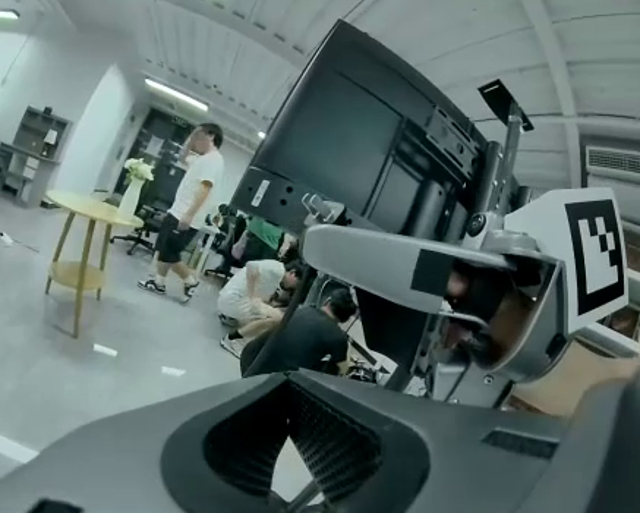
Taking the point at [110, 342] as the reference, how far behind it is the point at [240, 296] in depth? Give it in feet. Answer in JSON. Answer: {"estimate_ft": 2.5}
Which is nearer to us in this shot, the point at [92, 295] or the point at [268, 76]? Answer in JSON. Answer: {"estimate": "point at [92, 295]"}
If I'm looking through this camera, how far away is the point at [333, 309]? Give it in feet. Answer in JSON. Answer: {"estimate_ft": 4.5}
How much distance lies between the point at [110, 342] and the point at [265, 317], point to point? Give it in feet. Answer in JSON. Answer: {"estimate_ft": 3.6}
